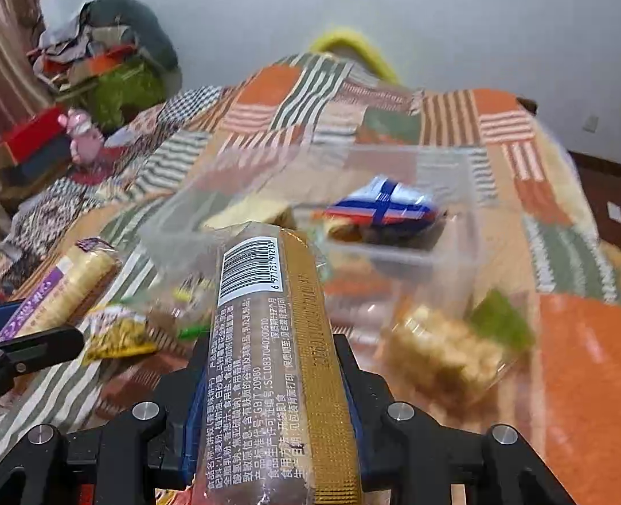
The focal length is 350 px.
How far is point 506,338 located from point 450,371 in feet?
0.15

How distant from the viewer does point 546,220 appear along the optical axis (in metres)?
0.31

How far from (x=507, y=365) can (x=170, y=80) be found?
2032 mm

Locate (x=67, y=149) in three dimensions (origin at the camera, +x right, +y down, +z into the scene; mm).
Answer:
(-832, -369, 989)

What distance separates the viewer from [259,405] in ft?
0.25

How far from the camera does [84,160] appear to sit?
977mm

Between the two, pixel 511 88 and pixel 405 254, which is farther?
pixel 511 88

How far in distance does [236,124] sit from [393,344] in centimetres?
63.0

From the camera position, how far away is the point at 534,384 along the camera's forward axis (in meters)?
0.19

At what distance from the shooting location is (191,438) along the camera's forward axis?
7.0 centimetres

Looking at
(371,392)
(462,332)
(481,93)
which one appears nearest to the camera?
(371,392)

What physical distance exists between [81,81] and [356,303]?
169.8 centimetres

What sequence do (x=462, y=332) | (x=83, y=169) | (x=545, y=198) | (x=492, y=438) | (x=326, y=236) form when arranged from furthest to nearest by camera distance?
(x=83, y=169) > (x=545, y=198) > (x=326, y=236) > (x=462, y=332) > (x=492, y=438)

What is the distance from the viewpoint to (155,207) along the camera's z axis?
0.45 m

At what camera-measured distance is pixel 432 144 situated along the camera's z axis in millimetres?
596

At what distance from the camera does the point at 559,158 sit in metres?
0.48

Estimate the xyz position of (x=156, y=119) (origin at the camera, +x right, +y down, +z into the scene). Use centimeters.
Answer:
(-52.9, -47.4, 109.9)

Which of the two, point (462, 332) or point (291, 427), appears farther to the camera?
point (462, 332)

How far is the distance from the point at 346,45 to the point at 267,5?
1.331 ft

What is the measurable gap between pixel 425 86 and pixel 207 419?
1.69 m

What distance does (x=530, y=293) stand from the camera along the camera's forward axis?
0.24 meters

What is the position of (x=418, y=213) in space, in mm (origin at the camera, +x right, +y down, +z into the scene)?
(80, -28, 252)

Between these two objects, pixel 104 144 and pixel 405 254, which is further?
pixel 104 144
